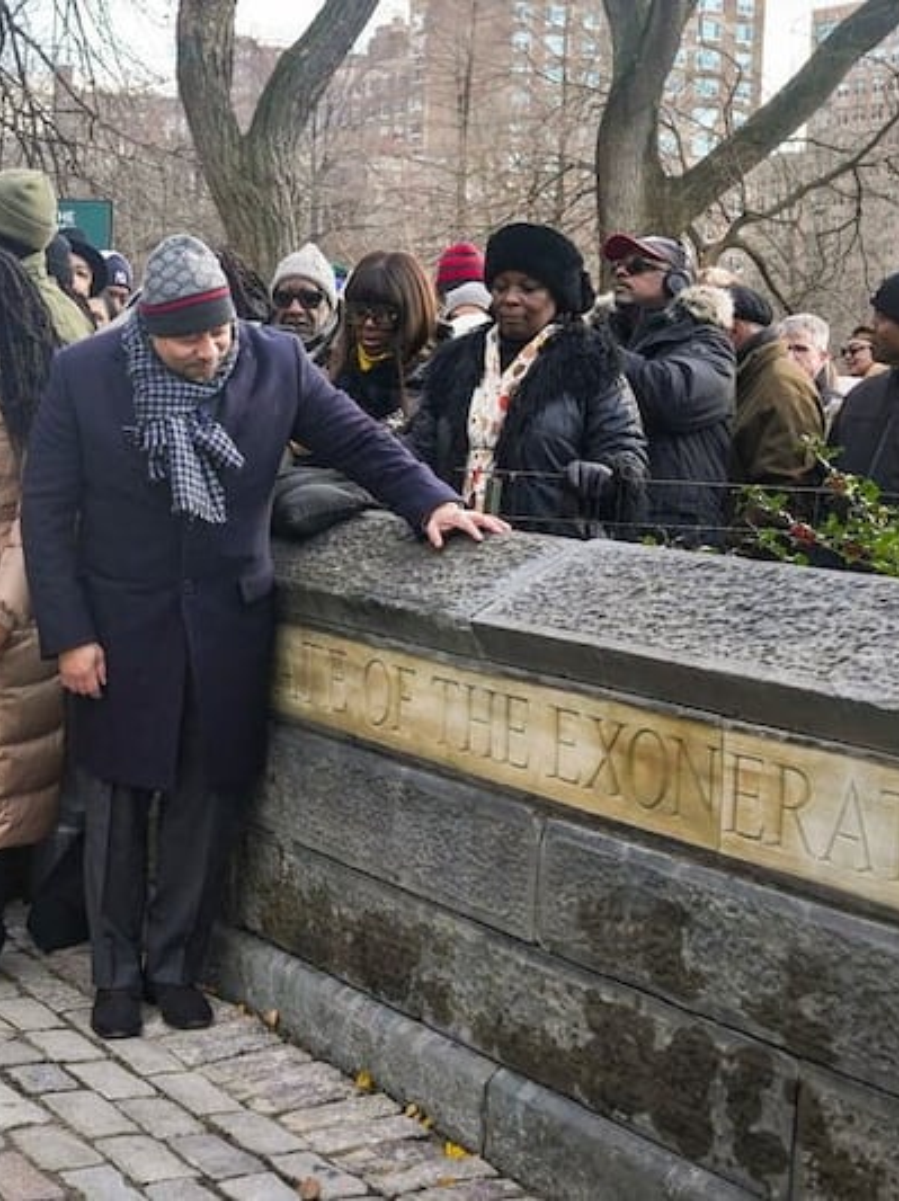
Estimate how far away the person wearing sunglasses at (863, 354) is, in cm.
1082.8
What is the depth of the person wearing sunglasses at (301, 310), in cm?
674.6
